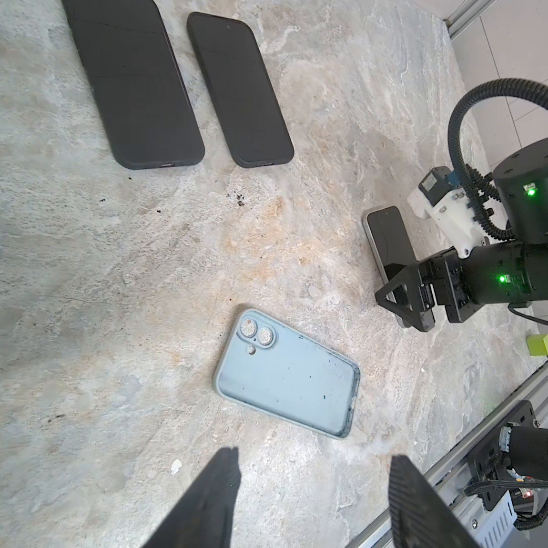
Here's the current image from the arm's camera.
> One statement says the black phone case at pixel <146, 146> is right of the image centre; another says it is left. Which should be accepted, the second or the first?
the second
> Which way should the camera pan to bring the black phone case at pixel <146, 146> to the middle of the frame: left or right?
left
